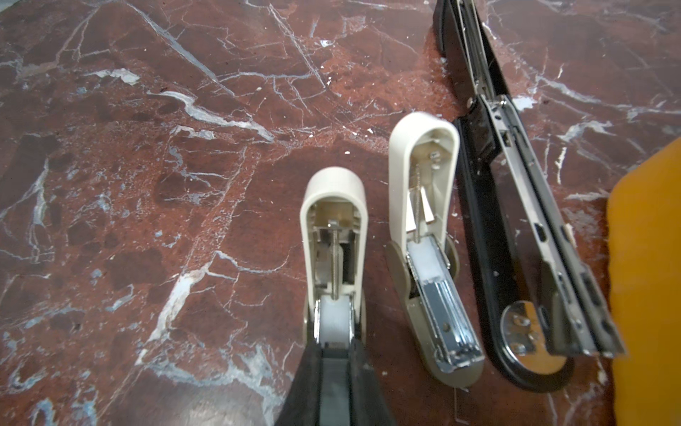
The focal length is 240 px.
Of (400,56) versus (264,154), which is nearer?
(264,154)

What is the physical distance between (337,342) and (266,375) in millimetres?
45

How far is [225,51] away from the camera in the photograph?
22.7 cm

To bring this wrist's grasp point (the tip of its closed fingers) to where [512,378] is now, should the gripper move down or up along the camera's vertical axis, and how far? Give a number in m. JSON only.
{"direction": "down", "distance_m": 0.019}

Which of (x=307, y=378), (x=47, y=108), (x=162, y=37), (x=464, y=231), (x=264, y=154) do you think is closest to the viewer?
(x=307, y=378)

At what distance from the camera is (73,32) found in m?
0.250

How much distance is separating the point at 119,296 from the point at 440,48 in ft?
0.957

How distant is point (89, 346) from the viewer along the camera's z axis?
125 millimetres

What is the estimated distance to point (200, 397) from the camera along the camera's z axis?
0.114 metres

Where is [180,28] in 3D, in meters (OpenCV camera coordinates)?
(-0.155, -0.178, 0.245)

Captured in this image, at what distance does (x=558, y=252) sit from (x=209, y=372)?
17.2 cm

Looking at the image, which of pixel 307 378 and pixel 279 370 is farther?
pixel 279 370

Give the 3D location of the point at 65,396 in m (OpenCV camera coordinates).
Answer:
(-0.129, 0.082, 0.116)

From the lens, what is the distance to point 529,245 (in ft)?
0.358

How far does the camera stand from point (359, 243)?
0.281 ft

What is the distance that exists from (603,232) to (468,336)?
113 millimetres

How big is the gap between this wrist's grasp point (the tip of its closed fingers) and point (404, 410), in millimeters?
49

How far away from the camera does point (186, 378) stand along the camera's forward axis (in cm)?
11.7

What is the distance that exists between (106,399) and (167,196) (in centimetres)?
10.5

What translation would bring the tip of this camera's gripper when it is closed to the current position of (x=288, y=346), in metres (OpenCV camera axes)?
(-0.021, 0.012, 0.027)

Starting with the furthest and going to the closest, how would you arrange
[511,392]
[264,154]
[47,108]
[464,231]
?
[47,108] → [264,154] → [464,231] → [511,392]

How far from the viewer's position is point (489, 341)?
115mm

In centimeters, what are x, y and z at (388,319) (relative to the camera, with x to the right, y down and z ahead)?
(3.0, 5.1, 12.5)

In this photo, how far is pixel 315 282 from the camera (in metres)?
0.099

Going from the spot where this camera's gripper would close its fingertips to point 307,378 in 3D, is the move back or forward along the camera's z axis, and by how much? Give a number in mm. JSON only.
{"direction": "back", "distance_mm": 22}

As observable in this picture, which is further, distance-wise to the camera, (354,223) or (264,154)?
(264,154)

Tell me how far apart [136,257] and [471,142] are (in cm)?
21.9
